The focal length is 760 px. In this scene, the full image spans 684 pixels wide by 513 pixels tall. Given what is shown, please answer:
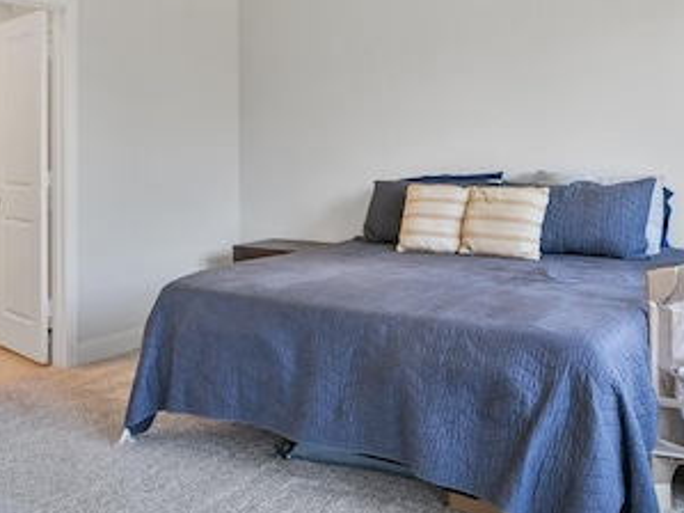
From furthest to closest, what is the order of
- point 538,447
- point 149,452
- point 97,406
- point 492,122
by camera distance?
point 492,122, point 97,406, point 149,452, point 538,447

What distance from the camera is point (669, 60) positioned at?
3686 millimetres

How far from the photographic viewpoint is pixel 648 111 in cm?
377

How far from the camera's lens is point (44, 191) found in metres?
4.12

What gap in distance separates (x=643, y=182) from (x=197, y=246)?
2.75 meters

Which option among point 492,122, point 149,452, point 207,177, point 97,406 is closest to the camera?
point 149,452

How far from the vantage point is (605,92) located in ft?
12.7

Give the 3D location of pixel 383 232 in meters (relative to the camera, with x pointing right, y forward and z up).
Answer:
(0.23, 4.22, 0.14)

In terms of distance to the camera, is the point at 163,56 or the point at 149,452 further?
the point at 163,56

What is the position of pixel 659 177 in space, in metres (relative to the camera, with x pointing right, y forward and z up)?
(1.57, 3.77, 0.40)

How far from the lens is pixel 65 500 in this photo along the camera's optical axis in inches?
102

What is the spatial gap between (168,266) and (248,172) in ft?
2.93

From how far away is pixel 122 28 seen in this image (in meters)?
4.28

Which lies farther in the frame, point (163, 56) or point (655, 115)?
point (163, 56)

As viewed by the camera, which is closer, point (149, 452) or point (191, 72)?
point (149, 452)

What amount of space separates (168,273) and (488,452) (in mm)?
2945

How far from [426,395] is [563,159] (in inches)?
82.6

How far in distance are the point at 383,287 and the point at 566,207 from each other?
126cm

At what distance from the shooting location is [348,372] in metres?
2.55

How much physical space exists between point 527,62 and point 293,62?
1.58m

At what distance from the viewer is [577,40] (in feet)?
12.9

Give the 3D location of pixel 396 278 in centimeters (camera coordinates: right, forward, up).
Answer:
(22, 307, -8)

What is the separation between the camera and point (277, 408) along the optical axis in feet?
8.91
